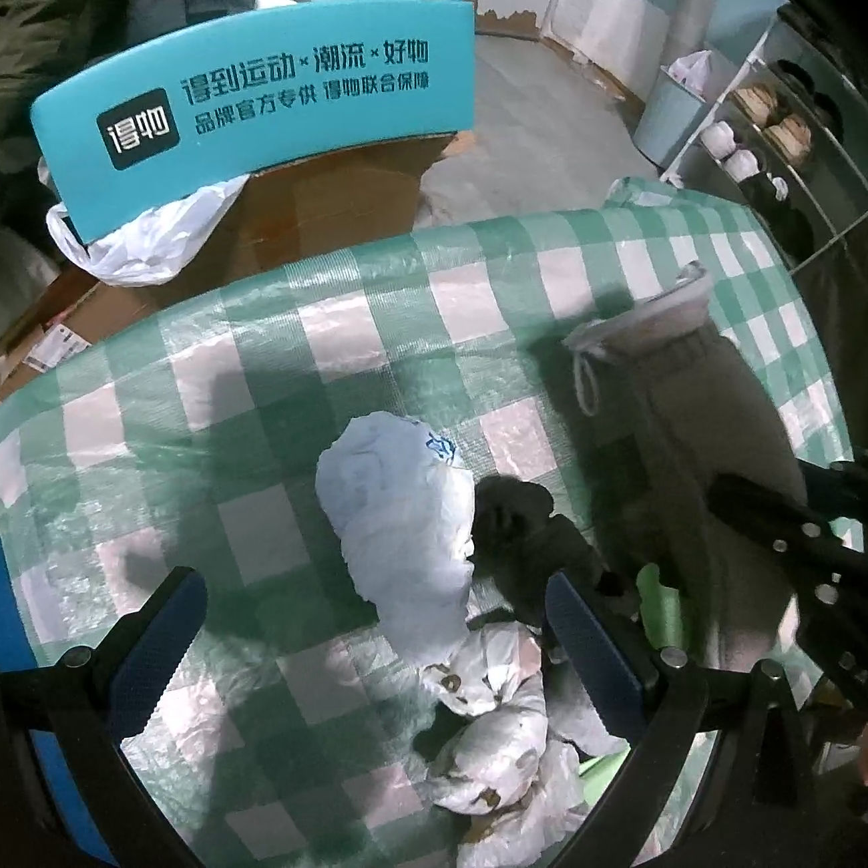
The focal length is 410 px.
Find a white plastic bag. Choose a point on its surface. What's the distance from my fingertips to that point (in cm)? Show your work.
Where the fingertips would meet: pixel (373, 556), depth ≈ 13.1 cm
White plastic bag: pixel (393, 483), depth ≈ 13.3 cm
Ahead = object depth - fingertip depth = 13.3 - 13.1 = 0.2 cm
Right of the fingertips ≈ 0.6 cm
Down from the fingertips ≈ -2.4 cm
Straight-line distance = sqrt(ahead^2 + right^2 + down^2) = sqrt(0.2^2 + 0.6^2 + (-2.4)^2) = 2.5 cm
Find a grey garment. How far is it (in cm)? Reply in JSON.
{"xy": [708, 420], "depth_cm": 10.8}
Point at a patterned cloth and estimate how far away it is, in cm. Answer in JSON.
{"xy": [174, 444], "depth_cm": 15.8}
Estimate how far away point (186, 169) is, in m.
0.224
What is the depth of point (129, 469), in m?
0.153
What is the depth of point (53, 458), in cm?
14.5
